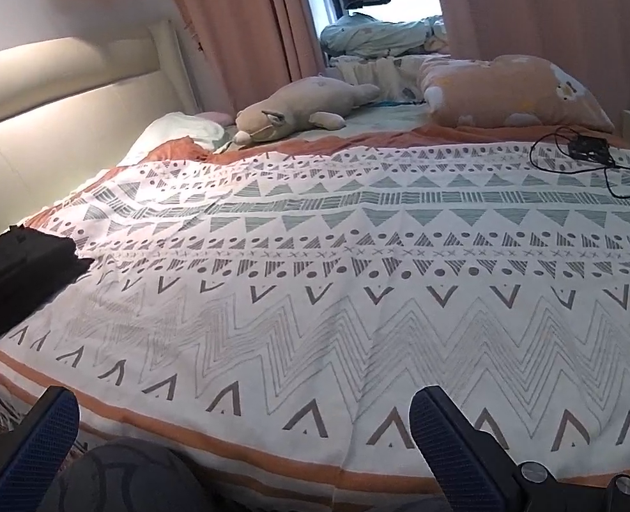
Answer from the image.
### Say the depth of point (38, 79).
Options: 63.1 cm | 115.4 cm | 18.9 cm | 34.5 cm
115.4 cm

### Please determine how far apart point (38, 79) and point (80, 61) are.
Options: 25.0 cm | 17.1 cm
25.0 cm

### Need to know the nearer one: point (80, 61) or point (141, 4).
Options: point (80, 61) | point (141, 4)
point (80, 61)

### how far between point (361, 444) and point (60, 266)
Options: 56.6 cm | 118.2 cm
56.6 cm

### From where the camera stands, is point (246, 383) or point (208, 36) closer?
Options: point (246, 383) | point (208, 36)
point (246, 383)

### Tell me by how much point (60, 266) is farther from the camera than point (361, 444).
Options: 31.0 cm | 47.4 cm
31.0 cm

